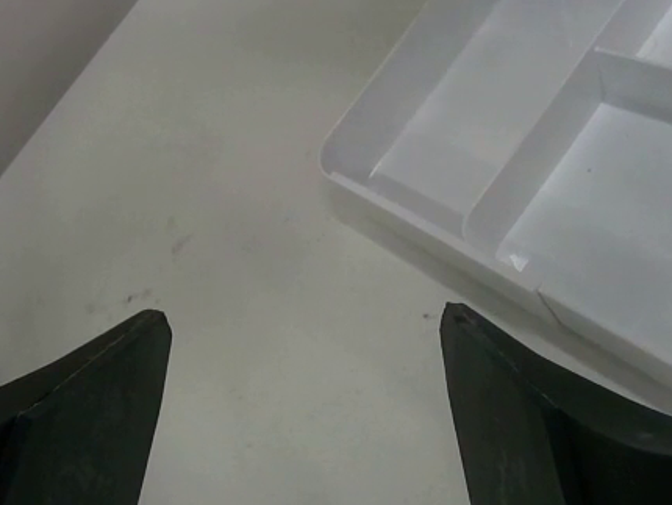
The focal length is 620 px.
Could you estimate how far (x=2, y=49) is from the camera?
0.586m

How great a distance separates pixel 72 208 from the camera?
484 millimetres

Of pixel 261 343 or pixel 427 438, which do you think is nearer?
pixel 427 438

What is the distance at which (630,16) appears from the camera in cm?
26.3

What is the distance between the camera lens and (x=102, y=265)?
430mm

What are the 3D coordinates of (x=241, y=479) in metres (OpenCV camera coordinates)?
(-0.046, 0.109, 0.297)

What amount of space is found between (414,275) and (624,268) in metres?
0.092

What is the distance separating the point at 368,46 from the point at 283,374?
21.0 cm

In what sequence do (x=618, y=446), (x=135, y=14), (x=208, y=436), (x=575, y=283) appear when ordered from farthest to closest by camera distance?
(x=135, y=14) → (x=208, y=436) → (x=575, y=283) → (x=618, y=446)

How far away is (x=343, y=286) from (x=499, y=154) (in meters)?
0.101

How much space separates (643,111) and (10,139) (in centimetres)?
59.9

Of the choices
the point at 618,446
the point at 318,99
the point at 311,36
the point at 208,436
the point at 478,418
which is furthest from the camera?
the point at 311,36

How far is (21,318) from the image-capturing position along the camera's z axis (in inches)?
17.93

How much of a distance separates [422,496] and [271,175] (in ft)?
0.684

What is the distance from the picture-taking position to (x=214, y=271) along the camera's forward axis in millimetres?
368

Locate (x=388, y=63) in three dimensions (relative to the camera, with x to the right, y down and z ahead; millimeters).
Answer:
(26, -94, 305)

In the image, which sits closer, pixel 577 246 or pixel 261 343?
pixel 577 246

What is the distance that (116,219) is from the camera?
0.445 m

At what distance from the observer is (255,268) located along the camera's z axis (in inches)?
13.85

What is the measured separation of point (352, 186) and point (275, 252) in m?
0.084

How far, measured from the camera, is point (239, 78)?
0.440 metres

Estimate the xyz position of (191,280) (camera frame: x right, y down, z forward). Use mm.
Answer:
(-89, 17, 376)

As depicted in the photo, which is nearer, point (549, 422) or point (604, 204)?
point (549, 422)
